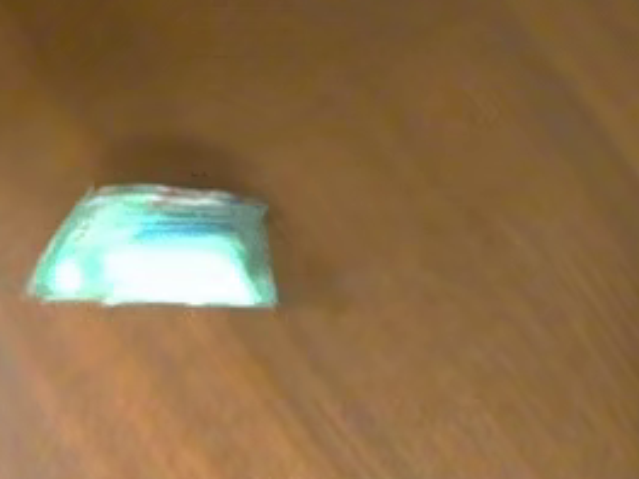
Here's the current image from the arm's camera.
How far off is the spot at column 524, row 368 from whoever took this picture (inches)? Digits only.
18.5
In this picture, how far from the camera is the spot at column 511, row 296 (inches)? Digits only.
18.8
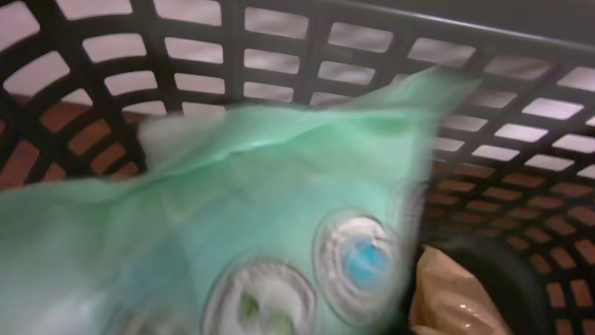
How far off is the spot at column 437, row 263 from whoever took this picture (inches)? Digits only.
11.5
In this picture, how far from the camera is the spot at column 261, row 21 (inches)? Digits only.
5.6
